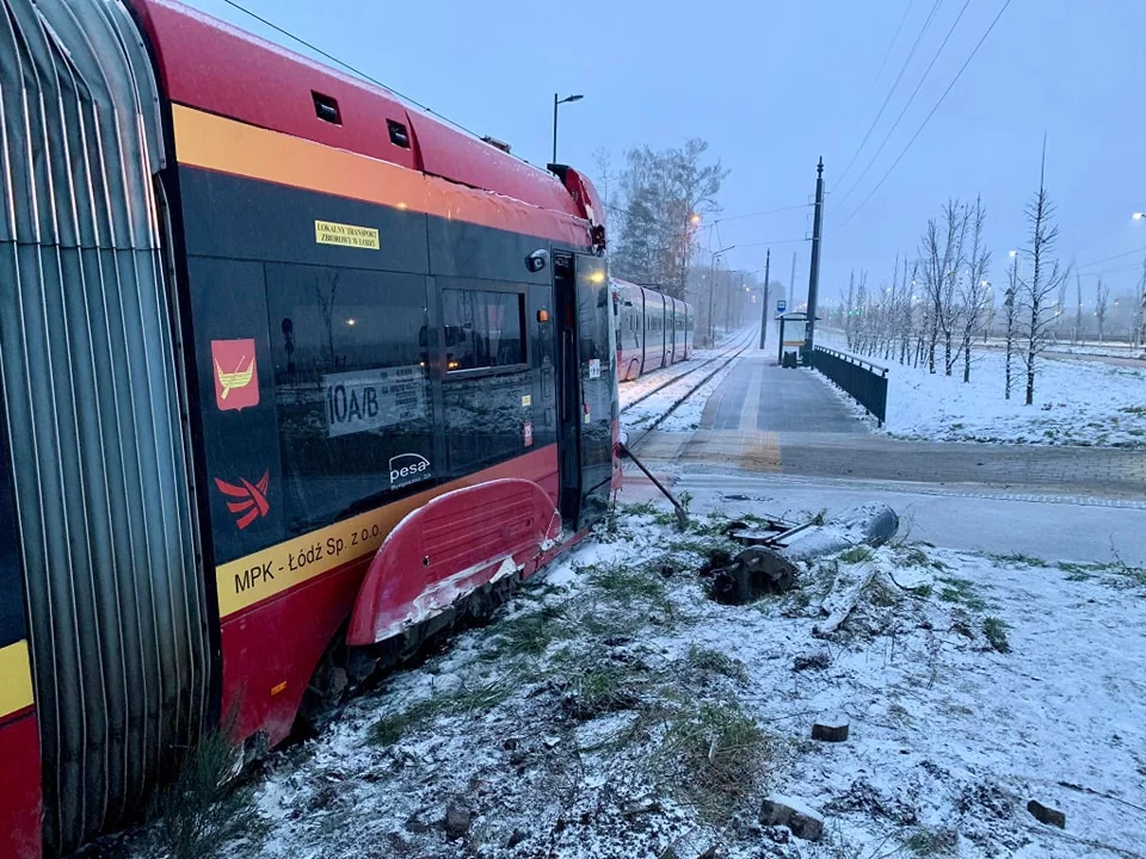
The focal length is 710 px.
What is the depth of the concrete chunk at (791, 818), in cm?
299.8
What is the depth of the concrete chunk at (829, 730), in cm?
359.6
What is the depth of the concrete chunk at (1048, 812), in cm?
302.7
